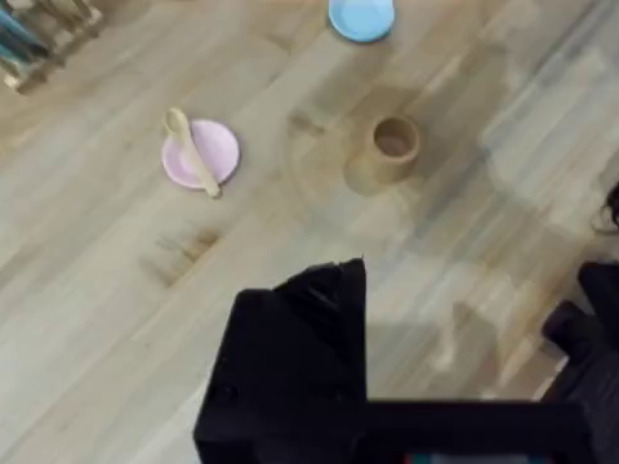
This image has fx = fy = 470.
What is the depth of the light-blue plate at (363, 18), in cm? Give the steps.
Physical size ≈ 7.6 cm
Opposite edges: (330, 21), (393, 21)
Size in the image = 393 - 330 = 63 px
Depth = focal length * physical size / size in the image = 470 * 7.6 / 63 = 56.7 cm
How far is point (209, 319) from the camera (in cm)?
46.9
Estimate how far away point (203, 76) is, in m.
0.54
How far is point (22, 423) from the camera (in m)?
0.43
